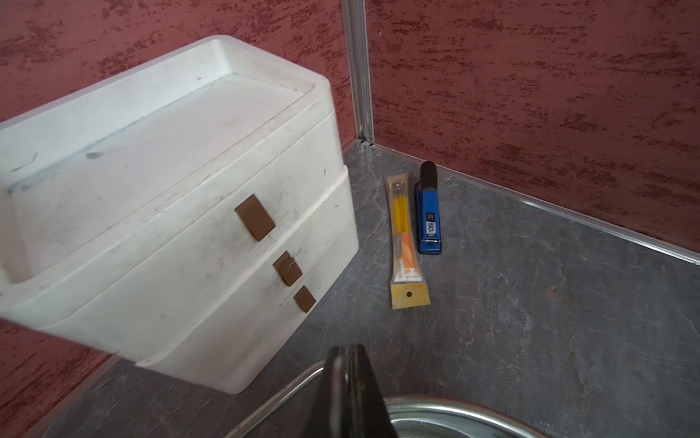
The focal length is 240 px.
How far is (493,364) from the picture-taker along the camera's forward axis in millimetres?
292

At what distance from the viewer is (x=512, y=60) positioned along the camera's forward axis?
38.3cm

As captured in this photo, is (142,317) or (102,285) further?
(142,317)

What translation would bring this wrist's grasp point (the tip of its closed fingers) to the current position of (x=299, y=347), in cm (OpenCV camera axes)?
(-6.5, 11.4, 23.9)

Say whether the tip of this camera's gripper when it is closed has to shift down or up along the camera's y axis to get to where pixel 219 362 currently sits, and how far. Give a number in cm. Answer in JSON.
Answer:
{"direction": "down", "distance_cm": 8.8}

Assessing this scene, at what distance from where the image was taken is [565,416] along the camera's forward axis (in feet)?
0.838

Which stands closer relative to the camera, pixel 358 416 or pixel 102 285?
pixel 358 416

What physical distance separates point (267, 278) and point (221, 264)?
57 millimetres

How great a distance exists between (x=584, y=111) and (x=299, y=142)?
430 mm

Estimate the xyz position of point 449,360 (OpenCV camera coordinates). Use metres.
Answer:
(0.124, 0.164, 0.300)

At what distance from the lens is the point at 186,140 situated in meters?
0.229

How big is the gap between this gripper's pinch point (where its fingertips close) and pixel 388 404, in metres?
0.077

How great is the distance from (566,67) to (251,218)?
462mm

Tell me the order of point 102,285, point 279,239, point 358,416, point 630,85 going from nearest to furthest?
point 358,416
point 102,285
point 279,239
point 630,85

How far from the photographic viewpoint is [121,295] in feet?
0.520

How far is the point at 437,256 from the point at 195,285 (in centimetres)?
32.7

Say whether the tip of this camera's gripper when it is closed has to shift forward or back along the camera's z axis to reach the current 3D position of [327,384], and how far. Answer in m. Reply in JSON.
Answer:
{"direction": "back", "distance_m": 0.022}

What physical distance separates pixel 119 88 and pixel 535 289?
54.2 centimetres

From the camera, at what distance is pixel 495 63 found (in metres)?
0.399

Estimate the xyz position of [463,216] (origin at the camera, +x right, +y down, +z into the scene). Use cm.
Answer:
(20.3, -0.1, 42.8)

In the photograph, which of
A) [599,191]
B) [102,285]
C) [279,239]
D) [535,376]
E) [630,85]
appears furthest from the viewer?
[599,191]

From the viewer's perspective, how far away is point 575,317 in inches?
12.21

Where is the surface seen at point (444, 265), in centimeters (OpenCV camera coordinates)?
(15.0, 6.9, 37.8)

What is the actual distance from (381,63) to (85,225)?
536mm

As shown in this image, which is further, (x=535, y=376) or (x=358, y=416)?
(x=535, y=376)

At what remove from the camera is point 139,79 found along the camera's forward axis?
0.258 meters

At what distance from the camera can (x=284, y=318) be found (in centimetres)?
31.3
